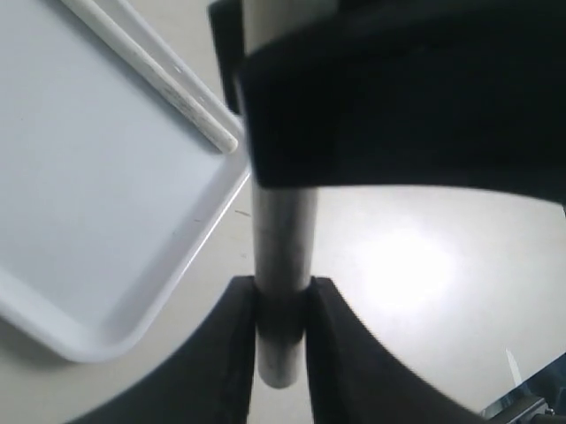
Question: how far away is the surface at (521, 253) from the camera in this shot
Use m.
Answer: 0.635 m.

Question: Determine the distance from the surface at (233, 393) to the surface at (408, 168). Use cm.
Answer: 4.3 cm.

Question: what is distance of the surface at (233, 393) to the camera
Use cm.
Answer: 6.6 cm.

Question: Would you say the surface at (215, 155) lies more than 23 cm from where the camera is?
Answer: Yes.

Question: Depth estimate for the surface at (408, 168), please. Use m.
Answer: 0.065 m.

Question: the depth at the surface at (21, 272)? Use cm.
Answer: 22.2 cm.

